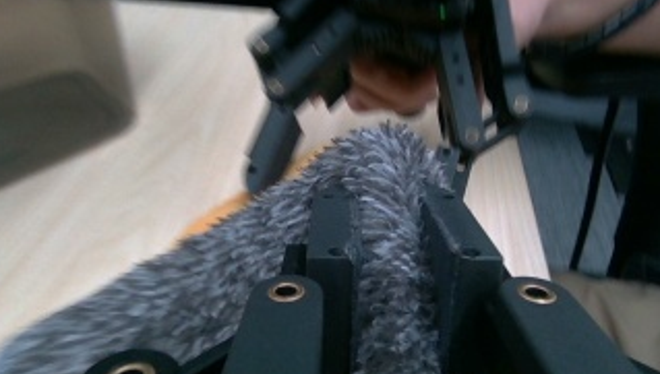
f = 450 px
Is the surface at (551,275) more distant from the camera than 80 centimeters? No.
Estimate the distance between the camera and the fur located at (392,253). About 9.1 centimeters.
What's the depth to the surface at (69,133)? About 29.8 centimeters.
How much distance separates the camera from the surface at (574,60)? About 31.3 centimeters.
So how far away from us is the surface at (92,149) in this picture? About 31.7 centimeters.
